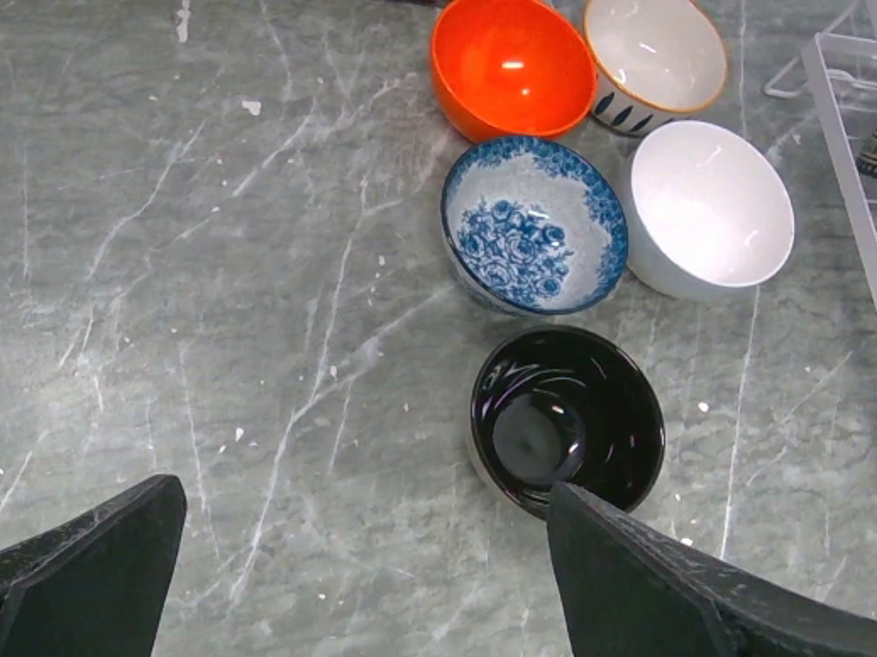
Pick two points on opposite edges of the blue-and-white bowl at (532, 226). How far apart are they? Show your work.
Actual span ≈ 11.2 cm
Opposite edges: (442, 226), (625, 226)
Span in pixels = 625 - 442 = 183 px
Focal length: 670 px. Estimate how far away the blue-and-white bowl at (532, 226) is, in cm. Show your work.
Distance from the camera = focal length × actual span / span in pixels = 670 × 11.2 / 183 = 41.0 cm
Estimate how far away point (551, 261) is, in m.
0.436
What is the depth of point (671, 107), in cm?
48.2
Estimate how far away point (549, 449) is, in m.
0.403
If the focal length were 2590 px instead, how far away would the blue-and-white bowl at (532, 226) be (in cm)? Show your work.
Distance from the camera = focal length × actual span / span in pixels = 2590 × 11.2 / 183 = 158.5 cm
